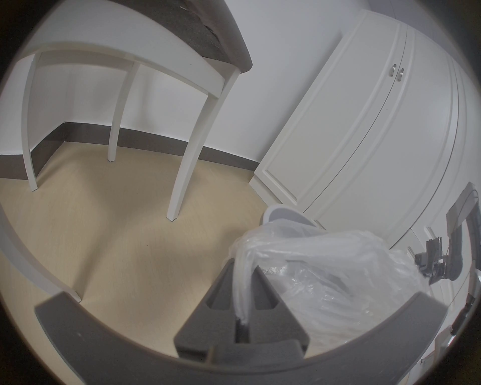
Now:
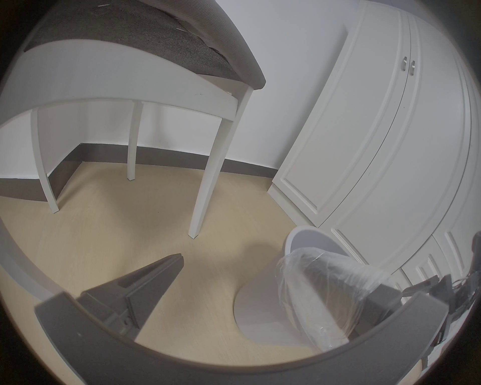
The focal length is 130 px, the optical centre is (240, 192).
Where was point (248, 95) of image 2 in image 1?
[235, 76]
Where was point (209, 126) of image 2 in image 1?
[194, 113]
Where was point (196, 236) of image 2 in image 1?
[175, 219]
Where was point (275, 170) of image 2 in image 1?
[257, 163]
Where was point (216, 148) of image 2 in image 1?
[198, 128]
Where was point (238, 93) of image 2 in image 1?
[226, 73]
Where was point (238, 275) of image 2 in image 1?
[217, 260]
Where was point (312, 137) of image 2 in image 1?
[295, 131]
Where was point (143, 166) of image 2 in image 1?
[125, 148]
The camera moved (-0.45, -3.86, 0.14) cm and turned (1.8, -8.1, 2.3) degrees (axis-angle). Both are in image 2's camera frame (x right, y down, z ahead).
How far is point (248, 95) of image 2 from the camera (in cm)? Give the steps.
Match in image 1: (235, 76)
Lens distortion: too large to triangulate
Depth by eye: about 19.9 cm
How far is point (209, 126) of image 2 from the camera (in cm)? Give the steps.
Match in image 1: (194, 113)
Lens distortion: too large to triangulate
Depth by eye: about 62.6 cm
